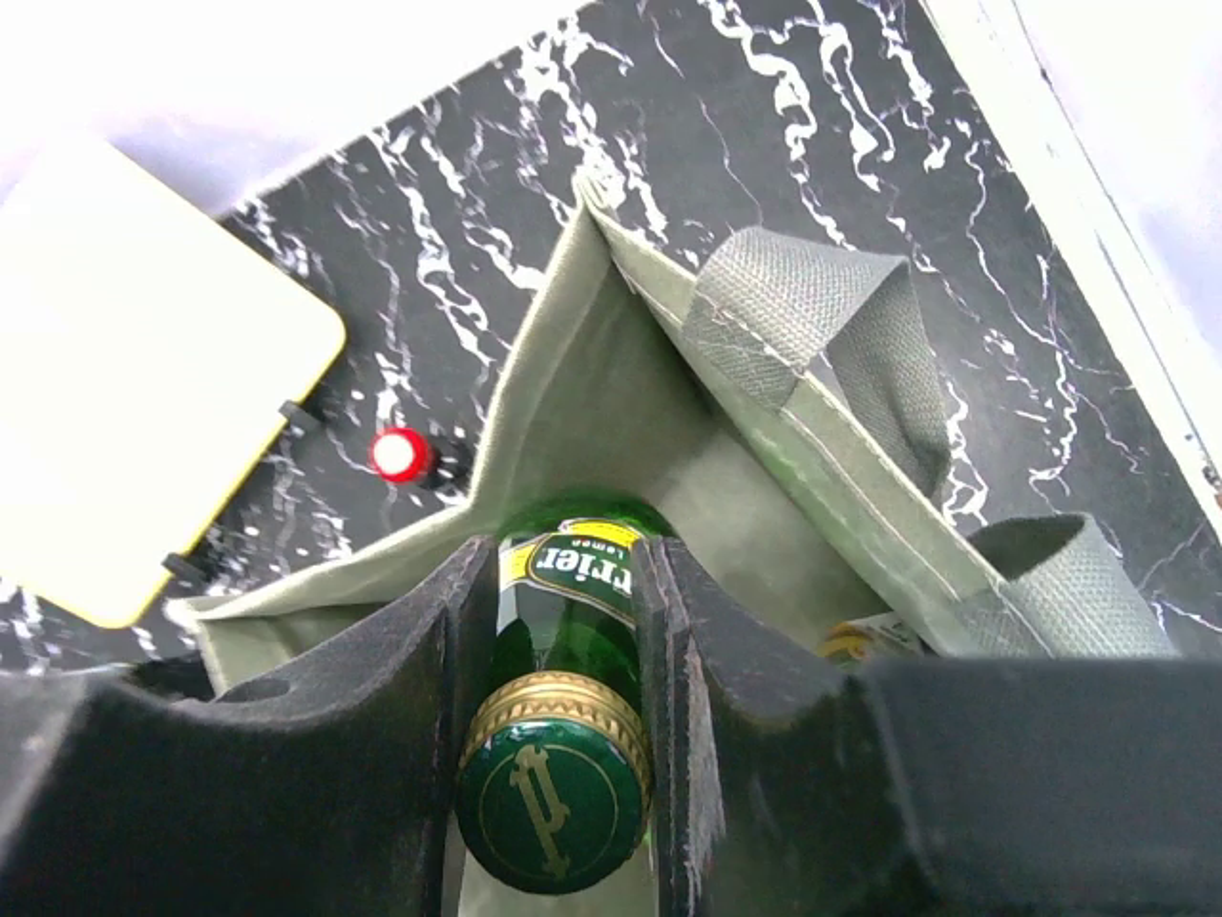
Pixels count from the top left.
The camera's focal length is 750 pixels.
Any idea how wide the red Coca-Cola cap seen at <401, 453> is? 3.8 cm
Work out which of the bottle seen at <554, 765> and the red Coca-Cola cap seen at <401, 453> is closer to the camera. The bottle
